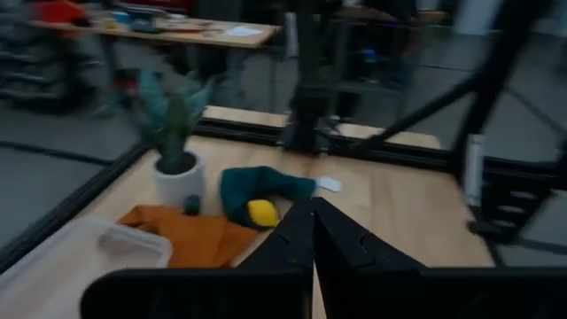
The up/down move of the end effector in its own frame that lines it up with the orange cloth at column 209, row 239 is 20 centimetres down.
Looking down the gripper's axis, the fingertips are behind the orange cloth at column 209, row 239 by 27 centimetres.
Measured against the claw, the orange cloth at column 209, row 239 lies left.
